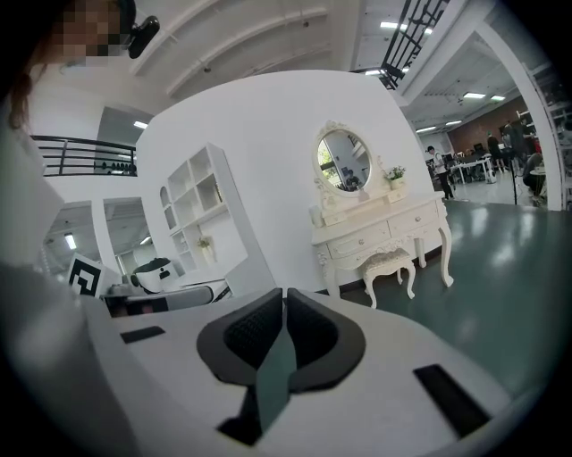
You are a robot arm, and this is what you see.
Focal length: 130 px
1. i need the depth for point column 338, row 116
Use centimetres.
99.6 centimetres
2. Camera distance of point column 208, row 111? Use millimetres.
1222 millimetres
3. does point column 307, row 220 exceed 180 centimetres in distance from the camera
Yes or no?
No
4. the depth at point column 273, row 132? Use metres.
1.143 metres
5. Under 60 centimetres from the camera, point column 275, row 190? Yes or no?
No
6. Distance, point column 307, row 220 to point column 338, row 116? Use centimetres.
102.7 centimetres
